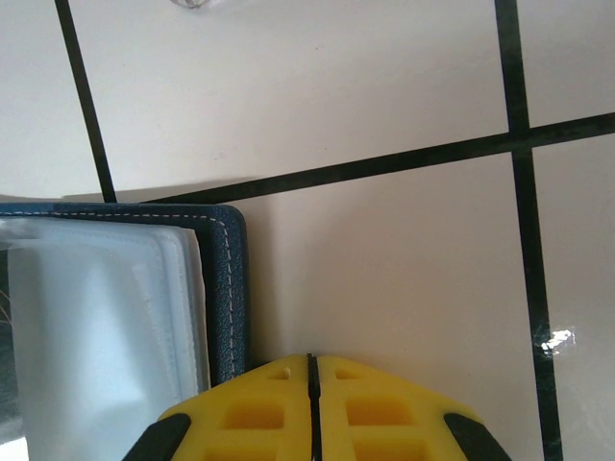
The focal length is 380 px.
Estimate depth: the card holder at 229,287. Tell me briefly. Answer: Roughly 8.7 centimetres from the viewpoint.
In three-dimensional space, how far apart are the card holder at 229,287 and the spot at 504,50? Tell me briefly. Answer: Around 7.6 centimetres.
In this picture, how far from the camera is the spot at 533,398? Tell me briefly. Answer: Close to 8.5 centimetres.
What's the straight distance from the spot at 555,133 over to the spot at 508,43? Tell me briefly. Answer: About 2.0 centimetres apart.
